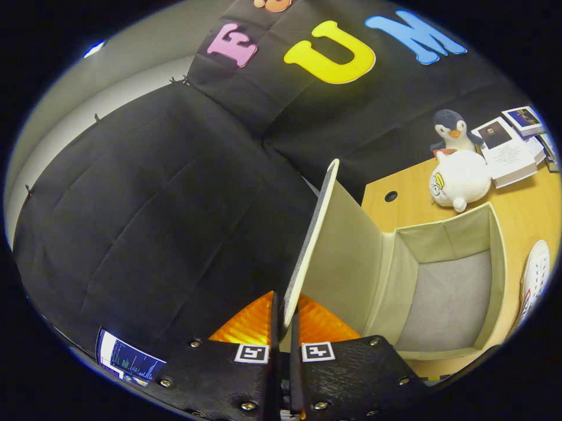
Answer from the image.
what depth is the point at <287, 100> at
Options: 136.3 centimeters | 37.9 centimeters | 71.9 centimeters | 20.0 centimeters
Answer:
71.9 centimeters
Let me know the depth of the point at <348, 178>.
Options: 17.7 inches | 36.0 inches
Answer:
36.0 inches
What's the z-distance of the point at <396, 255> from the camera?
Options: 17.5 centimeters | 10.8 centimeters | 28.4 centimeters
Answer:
28.4 centimeters
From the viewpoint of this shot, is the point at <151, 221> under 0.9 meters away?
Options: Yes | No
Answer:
Yes
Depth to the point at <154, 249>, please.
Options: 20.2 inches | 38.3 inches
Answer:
20.2 inches
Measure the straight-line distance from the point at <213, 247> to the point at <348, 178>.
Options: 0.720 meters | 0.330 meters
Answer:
0.720 meters
